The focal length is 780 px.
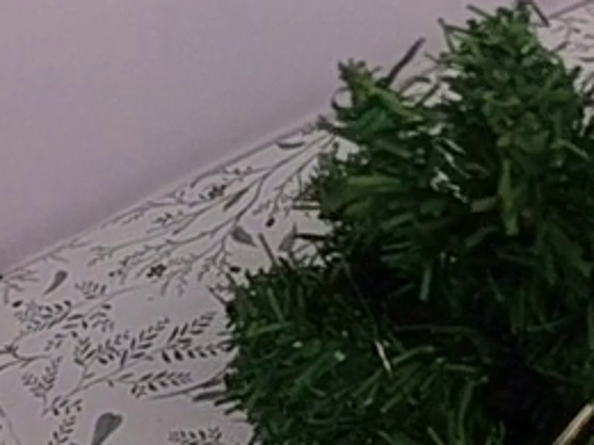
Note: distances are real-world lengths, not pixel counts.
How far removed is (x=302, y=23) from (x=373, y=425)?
0.510m

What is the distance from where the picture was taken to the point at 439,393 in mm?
207

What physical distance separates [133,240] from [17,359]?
137 millimetres

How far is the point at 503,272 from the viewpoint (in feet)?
0.586

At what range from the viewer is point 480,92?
17.9 cm

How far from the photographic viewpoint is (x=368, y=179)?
167 millimetres

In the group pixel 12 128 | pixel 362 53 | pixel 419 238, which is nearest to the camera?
pixel 419 238

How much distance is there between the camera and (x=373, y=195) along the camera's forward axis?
0.167 m

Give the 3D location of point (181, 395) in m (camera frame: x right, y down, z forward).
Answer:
(-0.076, 0.112, 0.497)

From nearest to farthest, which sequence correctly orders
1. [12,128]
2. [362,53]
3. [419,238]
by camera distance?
[419,238]
[12,128]
[362,53]

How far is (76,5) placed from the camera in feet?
1.891

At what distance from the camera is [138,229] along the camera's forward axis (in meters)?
0.639

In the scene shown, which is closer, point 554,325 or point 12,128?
point 554,325

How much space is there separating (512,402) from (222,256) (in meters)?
0.398

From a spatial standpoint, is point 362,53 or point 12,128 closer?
point 12,128

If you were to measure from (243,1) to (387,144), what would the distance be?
50.4cm

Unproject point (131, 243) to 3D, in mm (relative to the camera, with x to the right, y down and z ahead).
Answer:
(-135, 17, 629)

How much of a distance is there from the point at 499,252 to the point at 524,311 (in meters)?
0.020

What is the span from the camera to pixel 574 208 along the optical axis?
6.51 inches

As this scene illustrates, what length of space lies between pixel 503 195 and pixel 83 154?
543 millimetres

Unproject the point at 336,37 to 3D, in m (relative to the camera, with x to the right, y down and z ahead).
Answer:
(0.034, -0.165, 0.684)

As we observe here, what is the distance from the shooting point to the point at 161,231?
630mm

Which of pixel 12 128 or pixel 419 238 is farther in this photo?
pixel 12 128
